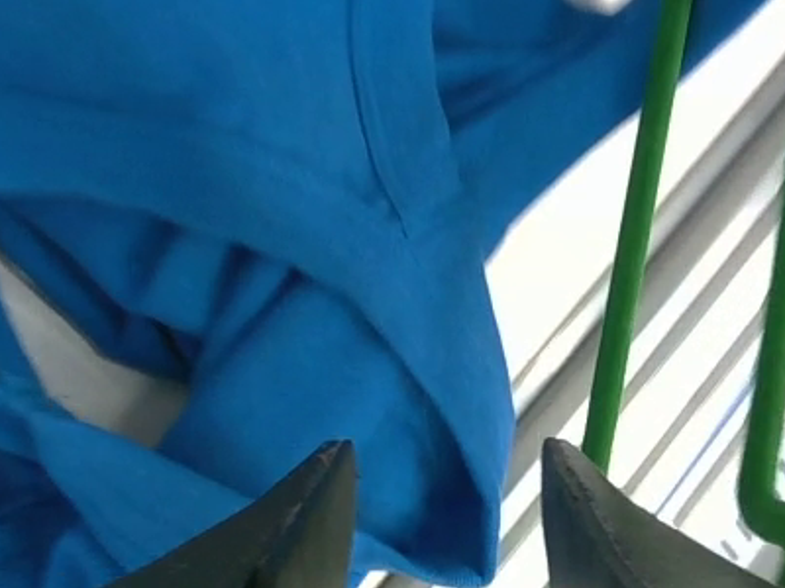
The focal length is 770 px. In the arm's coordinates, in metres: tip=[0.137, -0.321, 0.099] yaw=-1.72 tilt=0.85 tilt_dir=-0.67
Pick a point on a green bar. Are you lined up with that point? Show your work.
Green bar: at (680, 4)
Going straight down, the gripper lands at: (343, 403)
Gap right in the image ≈ 0.073 m
Gap up in the image ≈ 0.097 m
Image right, in the arm's axes = (cos(yaw), sin(yaw)) = (cos(-1.72), sin(-1.72)) = (-0.149, -0.989)
Image up, in the arm's axes = (-sin(yaw), cos(yaw)) = (0.989, -0.149)
Move = gap right × image right + gap up × image up = 0.073 × (-0.149, -0.989) + 0.097 × (0.989, -0.149) = (0.085, -0.087) m
Goal = tip + move = (0.137, -0.321) + (0.085, -0.087) = (0.222, -0.408) m
Distance to move = √(0.085² + (-0.087)²) = 0.122 m
Lined up (within 0.02 m)? 0.122 ≥ 0.02, so no
